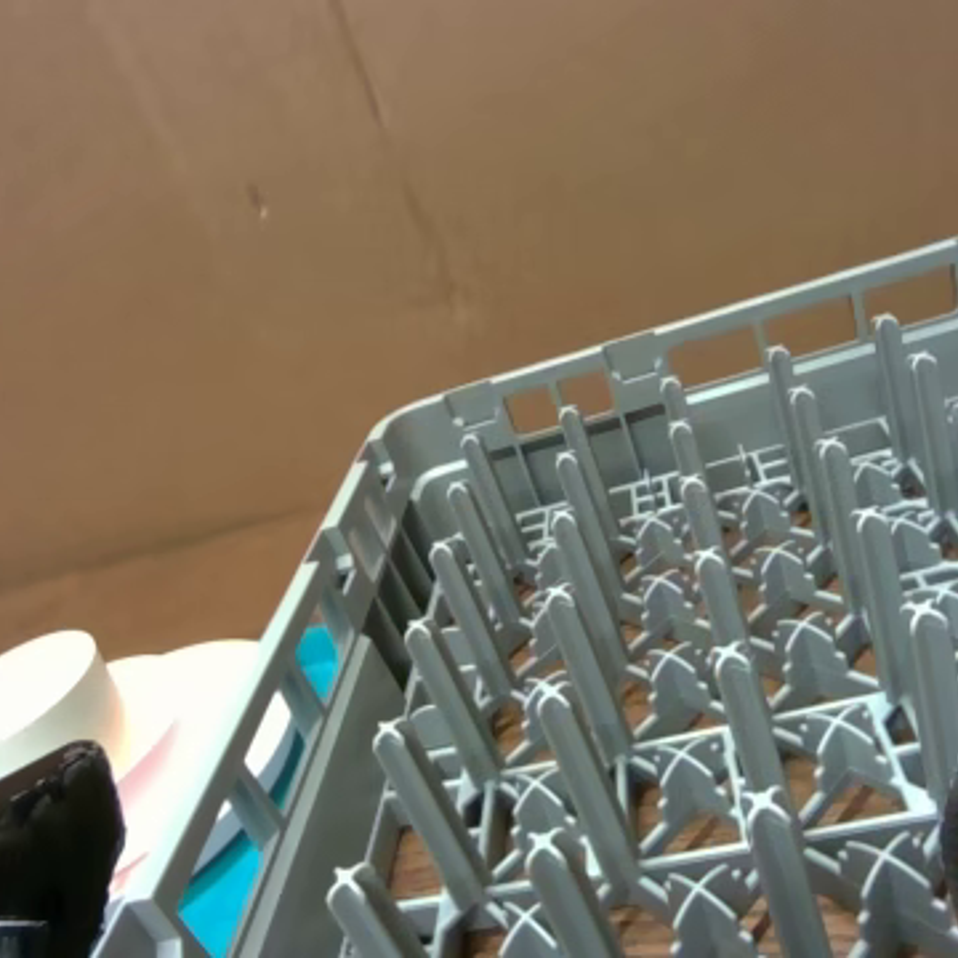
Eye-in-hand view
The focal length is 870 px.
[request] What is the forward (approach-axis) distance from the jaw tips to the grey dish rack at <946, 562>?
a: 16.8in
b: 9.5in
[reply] b: 9.5in
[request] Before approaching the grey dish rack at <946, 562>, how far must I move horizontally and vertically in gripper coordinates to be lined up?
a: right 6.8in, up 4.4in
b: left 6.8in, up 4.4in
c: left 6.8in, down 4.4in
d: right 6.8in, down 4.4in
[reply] d: right 6.8in, down 4.4in
